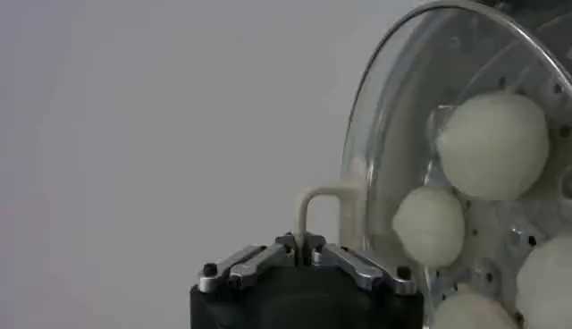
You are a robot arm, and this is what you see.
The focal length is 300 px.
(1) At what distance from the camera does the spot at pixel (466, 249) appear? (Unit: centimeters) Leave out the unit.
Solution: 25.4
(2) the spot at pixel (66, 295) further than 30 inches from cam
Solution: Nope
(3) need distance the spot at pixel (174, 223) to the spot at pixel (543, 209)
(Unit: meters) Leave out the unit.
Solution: 0.487
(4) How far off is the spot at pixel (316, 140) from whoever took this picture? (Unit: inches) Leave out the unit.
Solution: 19.5
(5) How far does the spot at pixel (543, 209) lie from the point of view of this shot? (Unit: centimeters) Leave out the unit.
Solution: 18.9
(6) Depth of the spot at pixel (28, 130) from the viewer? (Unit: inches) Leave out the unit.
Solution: 18.6
